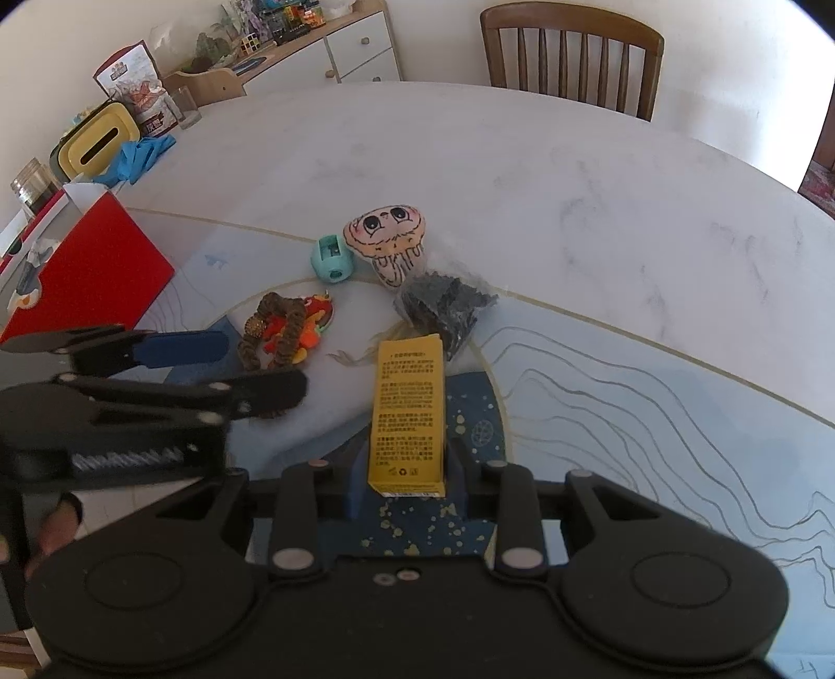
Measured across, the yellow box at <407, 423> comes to 3 centimeters.
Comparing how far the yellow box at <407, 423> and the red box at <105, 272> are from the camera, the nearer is the yellow box.
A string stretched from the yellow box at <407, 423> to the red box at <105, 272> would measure 29 centimeters.
